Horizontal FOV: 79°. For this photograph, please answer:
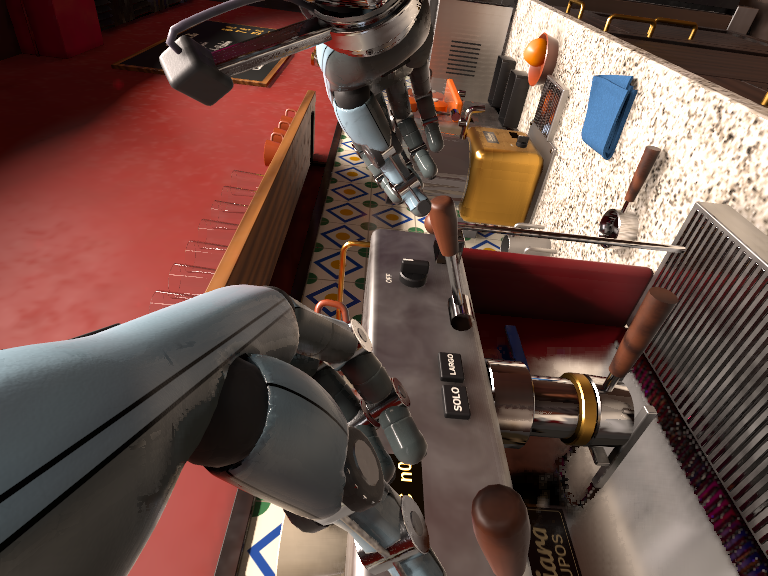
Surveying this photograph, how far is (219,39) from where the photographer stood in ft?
10.533

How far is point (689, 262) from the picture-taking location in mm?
606

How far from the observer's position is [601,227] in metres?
0.871

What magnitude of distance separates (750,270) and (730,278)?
3.0 cm

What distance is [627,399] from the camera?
1.476ft

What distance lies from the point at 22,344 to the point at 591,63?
1.344 meters

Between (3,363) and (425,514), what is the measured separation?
309mm

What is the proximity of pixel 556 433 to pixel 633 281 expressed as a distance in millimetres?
343

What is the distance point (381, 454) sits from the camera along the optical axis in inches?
8.25

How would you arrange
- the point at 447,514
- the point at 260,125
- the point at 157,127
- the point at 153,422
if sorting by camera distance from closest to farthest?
the point at 153,422 → the point at 447,514 → the point at 157,127 → the point at 260,125

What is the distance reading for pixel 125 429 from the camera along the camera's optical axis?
67 mm

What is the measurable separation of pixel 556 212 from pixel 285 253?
722mm

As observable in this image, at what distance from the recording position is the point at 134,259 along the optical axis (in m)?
1.210

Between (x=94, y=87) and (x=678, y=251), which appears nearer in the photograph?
(x=678, y=251)

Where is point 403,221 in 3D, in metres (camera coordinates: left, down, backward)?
(-0.063, -0.215, -1.521)

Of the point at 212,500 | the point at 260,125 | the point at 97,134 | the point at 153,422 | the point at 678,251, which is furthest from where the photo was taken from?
the point at 260,125

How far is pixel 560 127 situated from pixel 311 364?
3.835 feet

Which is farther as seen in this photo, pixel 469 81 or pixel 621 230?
pixel 469 81

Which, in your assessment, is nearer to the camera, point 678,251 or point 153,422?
point 153,422

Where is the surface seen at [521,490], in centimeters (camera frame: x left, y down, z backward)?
(-14.4, 21.2, -49.0)

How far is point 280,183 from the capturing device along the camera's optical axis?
3.951 ft

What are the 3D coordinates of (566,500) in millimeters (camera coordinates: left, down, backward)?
(-189, 221, -487)

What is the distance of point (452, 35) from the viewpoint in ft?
5.877
